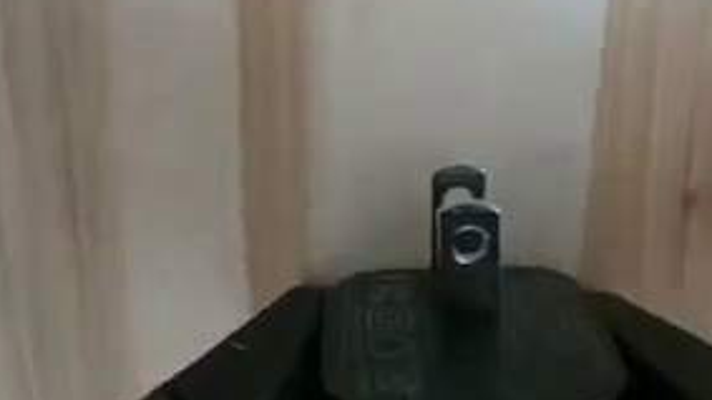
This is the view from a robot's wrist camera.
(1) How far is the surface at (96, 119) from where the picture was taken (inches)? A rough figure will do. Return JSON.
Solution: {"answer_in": 4}
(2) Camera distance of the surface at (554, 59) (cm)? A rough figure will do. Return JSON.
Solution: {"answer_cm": 10}
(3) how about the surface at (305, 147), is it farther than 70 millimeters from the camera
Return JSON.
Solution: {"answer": true}
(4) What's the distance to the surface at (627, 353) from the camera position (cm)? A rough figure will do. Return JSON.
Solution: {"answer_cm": 9}
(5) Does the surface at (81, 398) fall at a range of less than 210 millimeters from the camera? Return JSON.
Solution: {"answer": true}
